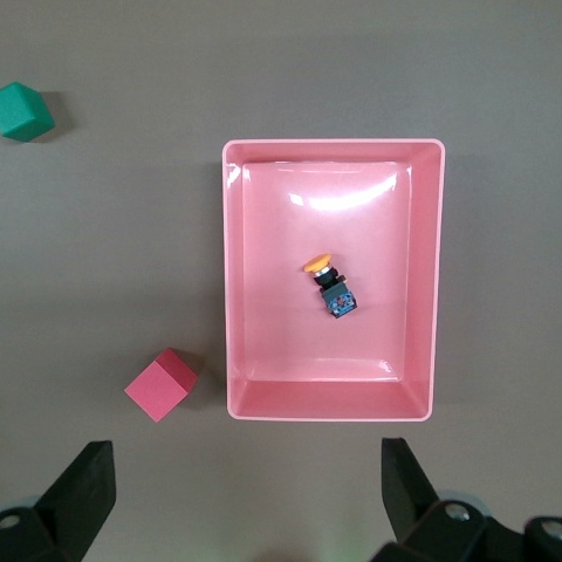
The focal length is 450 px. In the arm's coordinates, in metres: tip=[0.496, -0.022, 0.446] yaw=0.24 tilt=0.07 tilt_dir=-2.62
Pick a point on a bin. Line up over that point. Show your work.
Bin: at (430, 281)
Spot straight below the gripper: (287, 282)
Gap right in the picture ≈ 0.166 m
Gap up in the picture ≈ 0.011 m
Picture right, in the arm's axes = (cos(yaw), sin(yaw)) = (cos(0.24), sin(0.24)) = (0.971, 0.238)
Picture up, in the arm's axes = (-sin(yaw), cos(yaw)) = (-0.238, 0.971)
Move = gap right · picture right + gap up · picture up = 0.166 · (0.971, 0.238) + 0.011 · (-0.238, 0.971) = (0.159, 0.050) m
New position = tip + move = (0.496, -0.022) + (0.159, 0.050) = (0.655, 0.028) m
Distance to move = √(0.159² + 0.050²) = 0.167 m
Lined up to begin with (within 0.02 m)? 0.167 ≥ 0.02, so no
